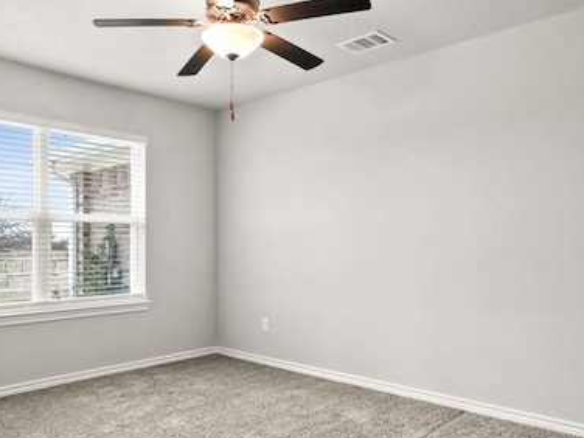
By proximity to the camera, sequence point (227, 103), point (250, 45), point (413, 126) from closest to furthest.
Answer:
point (250, 45), point (413, 126), point (227, 103)

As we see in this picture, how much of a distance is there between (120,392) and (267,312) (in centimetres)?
157

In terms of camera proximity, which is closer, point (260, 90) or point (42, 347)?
point (42, 347)

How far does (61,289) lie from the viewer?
417 cm

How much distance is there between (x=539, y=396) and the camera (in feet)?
11.6

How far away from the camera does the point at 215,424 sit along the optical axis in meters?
3.25

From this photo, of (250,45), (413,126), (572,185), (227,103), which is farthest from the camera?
(227,103)

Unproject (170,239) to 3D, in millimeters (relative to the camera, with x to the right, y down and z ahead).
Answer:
(-1123, 192, 4965)

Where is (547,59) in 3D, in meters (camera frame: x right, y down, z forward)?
(1.49, -0.93, 3.59)

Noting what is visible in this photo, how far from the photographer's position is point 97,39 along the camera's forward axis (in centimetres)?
351

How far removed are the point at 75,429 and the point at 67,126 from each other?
2.34 m

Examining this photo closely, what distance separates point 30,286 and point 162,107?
78.4 inches

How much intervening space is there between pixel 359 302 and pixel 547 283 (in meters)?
1.33

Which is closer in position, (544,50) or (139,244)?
(544,50)

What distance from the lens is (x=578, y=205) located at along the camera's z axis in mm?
3449

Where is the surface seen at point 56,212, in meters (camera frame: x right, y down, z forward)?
(-1.86, -0.06, 4.16)

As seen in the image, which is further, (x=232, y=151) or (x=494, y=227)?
(x=232, y=151)

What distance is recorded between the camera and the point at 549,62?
3.59 meters

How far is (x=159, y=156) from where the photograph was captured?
4.92 m

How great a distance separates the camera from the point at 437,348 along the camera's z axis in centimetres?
397

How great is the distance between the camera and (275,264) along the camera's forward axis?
492 centimetres

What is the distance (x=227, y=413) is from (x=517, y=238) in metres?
2.13

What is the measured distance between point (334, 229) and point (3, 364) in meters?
2.72
